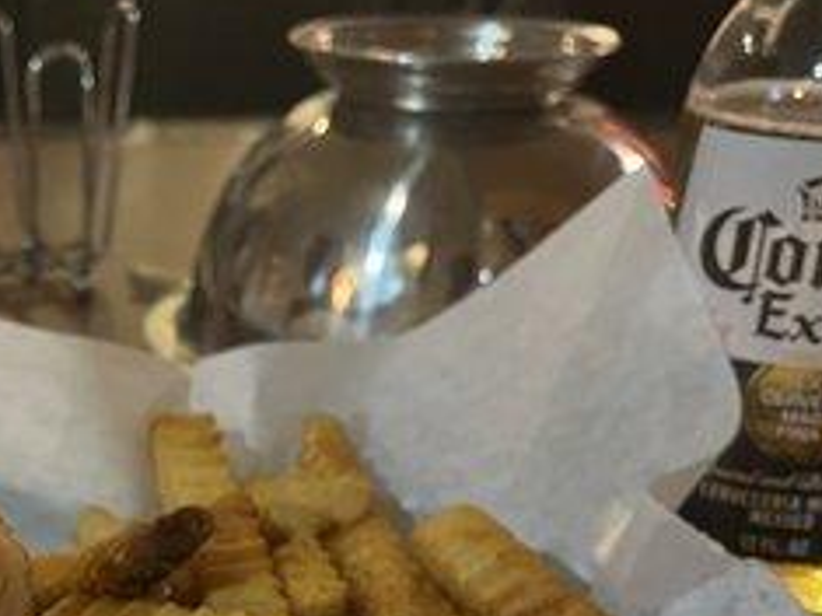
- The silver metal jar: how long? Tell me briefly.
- I make the silver metal jar about 0.121 meters.
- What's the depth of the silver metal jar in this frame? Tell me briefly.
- Around 0.604 meters.
